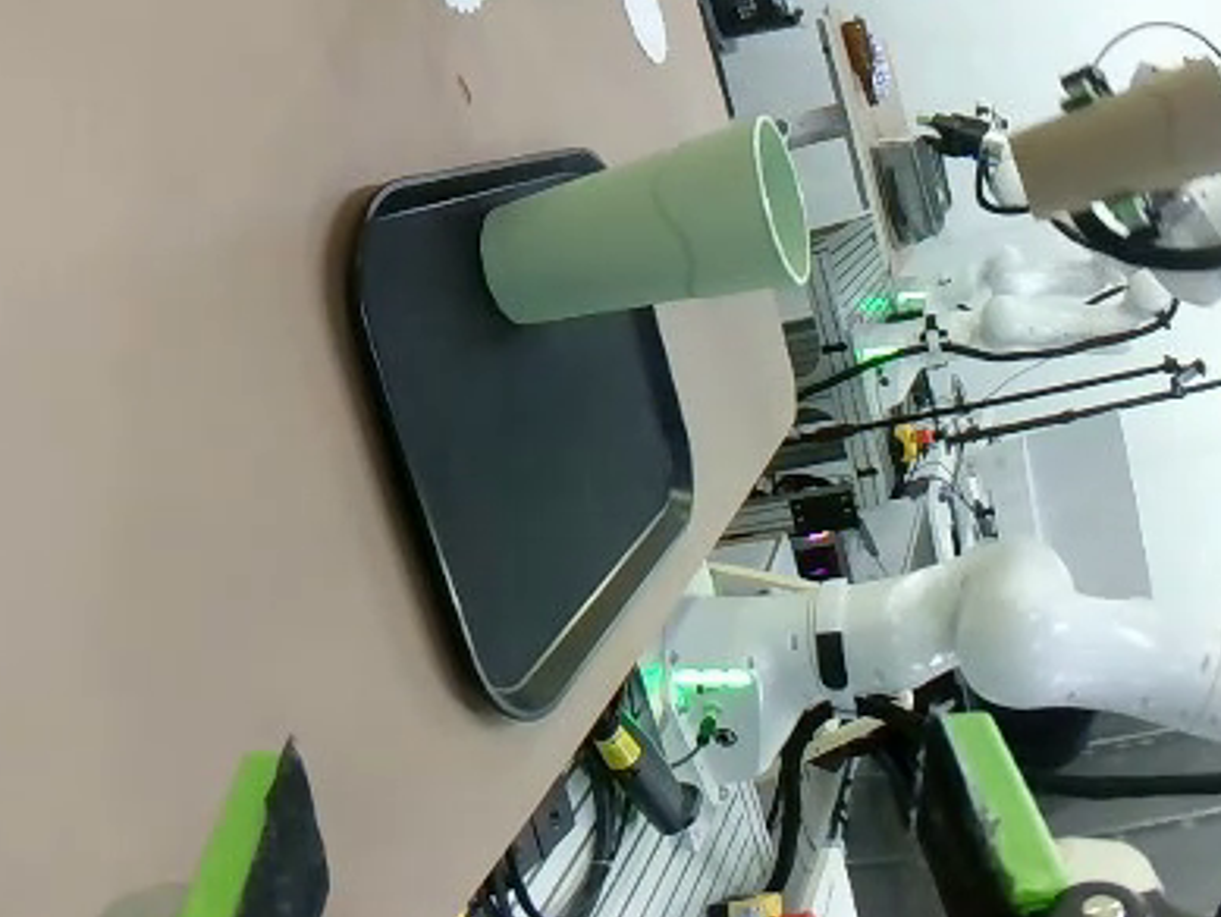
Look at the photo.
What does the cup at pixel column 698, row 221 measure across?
7.0 cm

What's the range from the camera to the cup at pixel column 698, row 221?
53.6 cm

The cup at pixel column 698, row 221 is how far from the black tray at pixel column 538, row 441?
15.7 cm

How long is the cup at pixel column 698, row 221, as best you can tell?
16.8 cm

